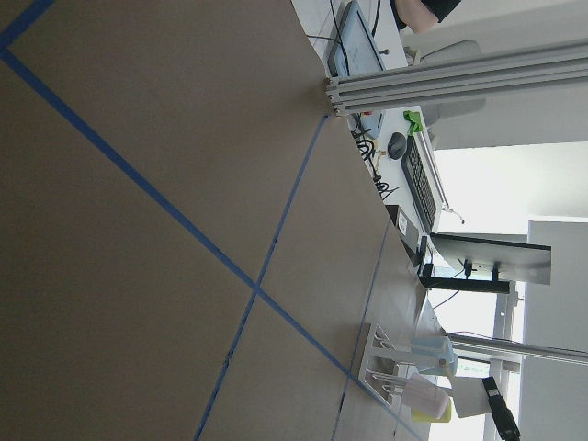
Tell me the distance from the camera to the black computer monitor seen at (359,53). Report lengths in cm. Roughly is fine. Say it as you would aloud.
One hundred seven centimetres
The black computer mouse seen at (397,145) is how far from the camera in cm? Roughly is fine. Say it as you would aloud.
One hundred thirty-five centimetres
